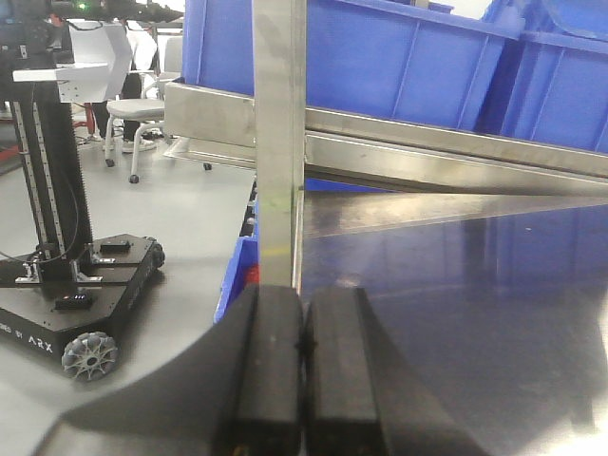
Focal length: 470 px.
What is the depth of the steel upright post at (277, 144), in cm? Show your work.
True span: about 6.3 cm
Opposite edges: (256, 144), (304, 144)
Apparent span = 304 - 256 = 48 px
Depth = focal length * true span / apparent span = 470 * 6.3 / 48 = 61.7 cm
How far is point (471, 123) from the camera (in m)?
0.71
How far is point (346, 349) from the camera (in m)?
0.09
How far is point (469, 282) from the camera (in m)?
0.40
